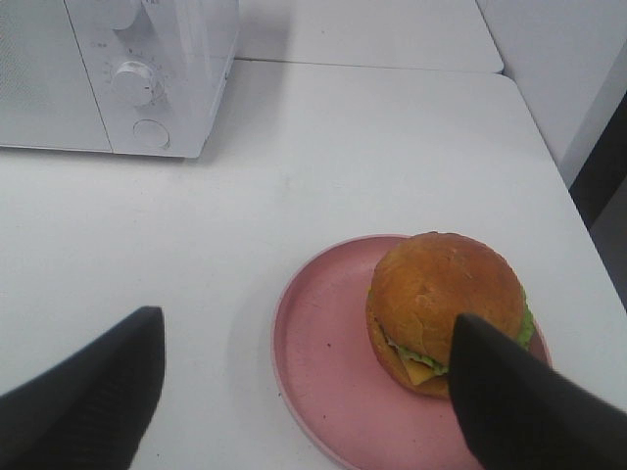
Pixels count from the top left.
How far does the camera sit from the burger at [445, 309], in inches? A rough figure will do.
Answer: approx. 12 inches
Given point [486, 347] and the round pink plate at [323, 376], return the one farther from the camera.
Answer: the round pink plate at [323, 376]
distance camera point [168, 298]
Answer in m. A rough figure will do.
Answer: approx. 0.42 meters
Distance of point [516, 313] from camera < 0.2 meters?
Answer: no
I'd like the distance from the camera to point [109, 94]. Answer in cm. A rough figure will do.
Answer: approx. 47 centimeters
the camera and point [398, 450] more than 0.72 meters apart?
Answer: no
